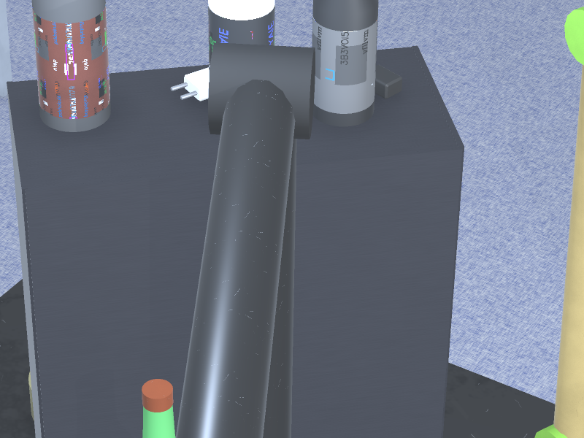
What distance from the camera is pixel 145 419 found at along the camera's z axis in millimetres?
1967

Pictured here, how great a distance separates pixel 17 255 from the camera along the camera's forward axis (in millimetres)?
4070

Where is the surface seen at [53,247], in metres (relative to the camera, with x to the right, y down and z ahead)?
(-0.227, 0.027, 1.933)

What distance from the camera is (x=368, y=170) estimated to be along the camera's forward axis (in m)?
1.949

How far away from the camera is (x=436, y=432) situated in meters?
2.167

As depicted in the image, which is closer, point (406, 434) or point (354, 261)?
point (354, 261)

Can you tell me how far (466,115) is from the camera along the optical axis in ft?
14.803

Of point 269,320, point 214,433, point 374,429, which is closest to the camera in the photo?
point 214,433

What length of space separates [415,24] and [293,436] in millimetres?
2807

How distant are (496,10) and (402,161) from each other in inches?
118.18

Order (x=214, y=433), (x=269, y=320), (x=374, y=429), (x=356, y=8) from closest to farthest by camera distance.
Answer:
(x=214, y=433), (x=269, y=320), (x=356, y=8), (x=374, y=429)

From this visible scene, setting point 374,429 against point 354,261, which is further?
point 374,429

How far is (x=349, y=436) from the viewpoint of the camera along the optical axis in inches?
84.51

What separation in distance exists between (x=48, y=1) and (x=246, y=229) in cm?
41.9

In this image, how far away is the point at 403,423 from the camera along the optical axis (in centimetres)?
215.0

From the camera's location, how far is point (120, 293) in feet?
6.492

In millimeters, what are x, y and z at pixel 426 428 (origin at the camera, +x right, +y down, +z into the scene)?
(143, 223, 2160)

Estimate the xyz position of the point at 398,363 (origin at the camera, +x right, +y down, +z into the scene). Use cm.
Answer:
(11.1, 14.9, 209.9)

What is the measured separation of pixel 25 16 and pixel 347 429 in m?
2.879

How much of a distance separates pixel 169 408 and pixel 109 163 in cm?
24.4

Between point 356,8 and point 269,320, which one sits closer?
point 269,320

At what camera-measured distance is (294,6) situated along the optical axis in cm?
489.6

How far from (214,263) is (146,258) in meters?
0.408
